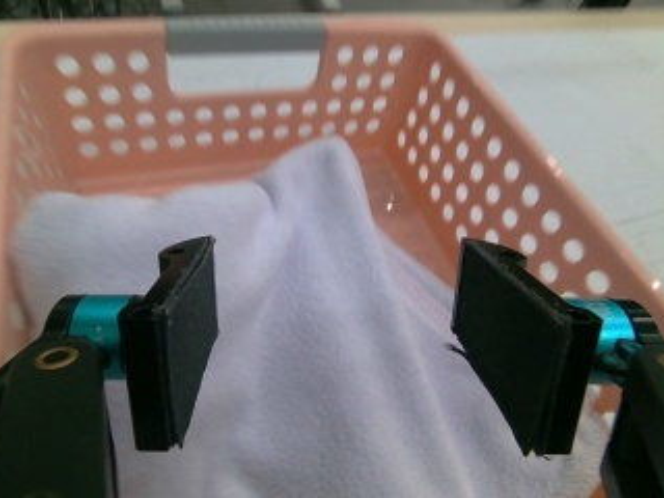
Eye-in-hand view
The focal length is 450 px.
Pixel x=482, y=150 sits 9.5 inches from the camera.
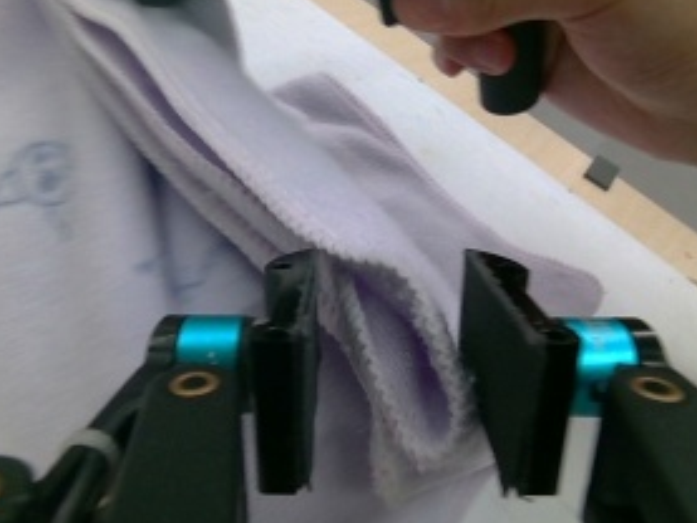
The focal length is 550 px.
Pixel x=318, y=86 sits 12.2 inches from the camera.
